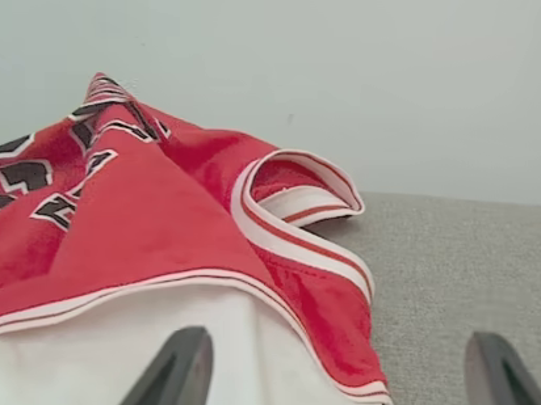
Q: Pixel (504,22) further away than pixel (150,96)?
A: No.
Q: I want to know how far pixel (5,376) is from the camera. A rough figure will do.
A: 196 millimetres.
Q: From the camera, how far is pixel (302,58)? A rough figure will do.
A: 616 millimetres.
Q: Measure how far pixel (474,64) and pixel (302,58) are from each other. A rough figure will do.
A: 159 millimetres.
